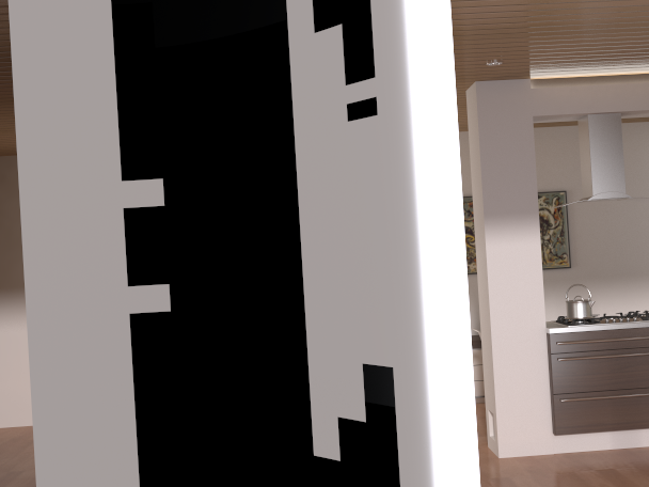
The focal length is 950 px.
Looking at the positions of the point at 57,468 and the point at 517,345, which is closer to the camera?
the point at 57,468

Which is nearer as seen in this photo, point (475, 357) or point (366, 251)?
point (366, 251)

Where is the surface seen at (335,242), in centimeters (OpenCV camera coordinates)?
(4, 0, 326)

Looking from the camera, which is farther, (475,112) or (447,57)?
(475,112)

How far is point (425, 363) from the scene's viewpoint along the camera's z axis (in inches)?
128

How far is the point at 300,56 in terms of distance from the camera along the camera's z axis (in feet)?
10.7

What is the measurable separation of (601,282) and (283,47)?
720 centimetres

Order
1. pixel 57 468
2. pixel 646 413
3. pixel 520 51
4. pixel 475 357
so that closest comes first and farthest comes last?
pixel 57 468 → pixel 520 51 → pixel 646 413 → pixel 475 357

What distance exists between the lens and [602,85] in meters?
6.77

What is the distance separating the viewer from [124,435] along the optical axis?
323 cm

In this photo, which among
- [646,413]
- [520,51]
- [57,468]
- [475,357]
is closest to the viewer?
[57,468]

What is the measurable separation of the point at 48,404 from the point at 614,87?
4951 mm

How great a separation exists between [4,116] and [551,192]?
5.37 meters

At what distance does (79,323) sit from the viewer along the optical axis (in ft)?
10.6

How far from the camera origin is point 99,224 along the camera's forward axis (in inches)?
128

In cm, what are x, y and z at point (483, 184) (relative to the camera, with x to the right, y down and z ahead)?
(114, -42, 674)

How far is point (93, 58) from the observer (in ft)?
10.7

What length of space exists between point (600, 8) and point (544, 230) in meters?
5.10

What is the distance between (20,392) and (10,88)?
14.4ft

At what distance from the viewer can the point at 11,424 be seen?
956 cm

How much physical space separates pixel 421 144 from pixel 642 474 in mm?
3681

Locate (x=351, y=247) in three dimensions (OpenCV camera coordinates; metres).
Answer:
(0.09, 0.01, 3.26)

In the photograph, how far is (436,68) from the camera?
130 inches
